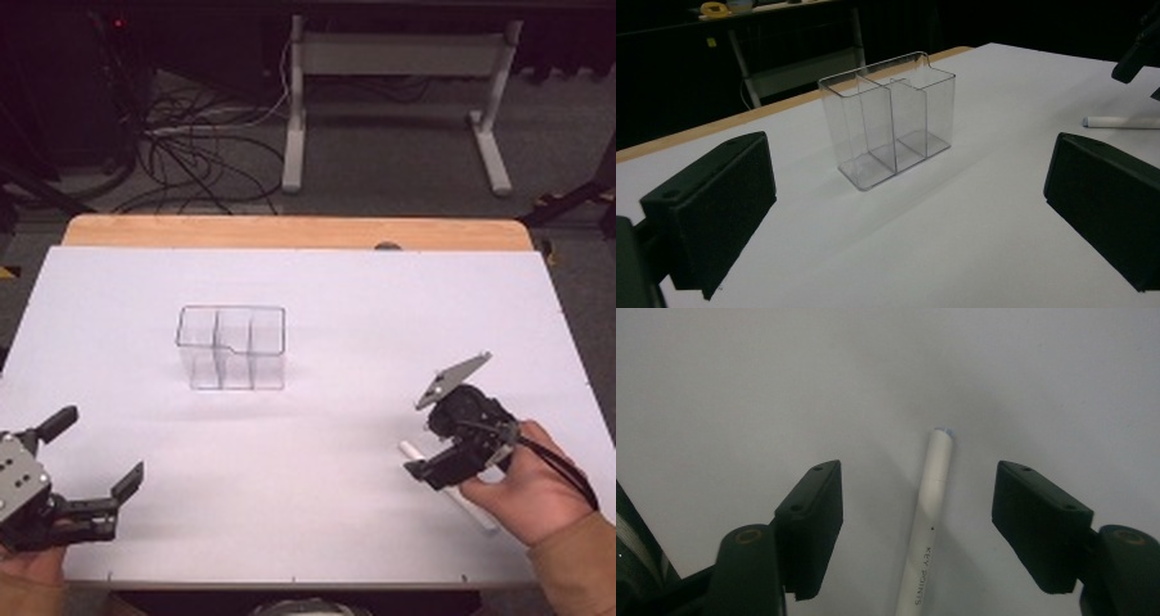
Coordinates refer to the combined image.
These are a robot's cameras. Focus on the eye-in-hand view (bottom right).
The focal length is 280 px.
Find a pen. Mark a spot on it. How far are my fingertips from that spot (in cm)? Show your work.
Where the fingertips would meet: at (909, 478), depth ≈ 11.2 cm
Pen: at (923, 545), depth ≈ 14.0 cm
Forward = object depth - fingertip depth = 14.0 - 11.2 = 2.8 cm
Right of the fingertips ≈ 0.9 cm
Down from the fingertips ≈ 3.5 cm
Straight-line distance = sqrt(forward^2 + right^2 + down^2) = sqrt(2.8^2 + 0.9^2 + 3.5^2) = 4.6 cm
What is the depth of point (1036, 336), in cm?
16.6
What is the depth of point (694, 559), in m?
0.149
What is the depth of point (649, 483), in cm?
15.5
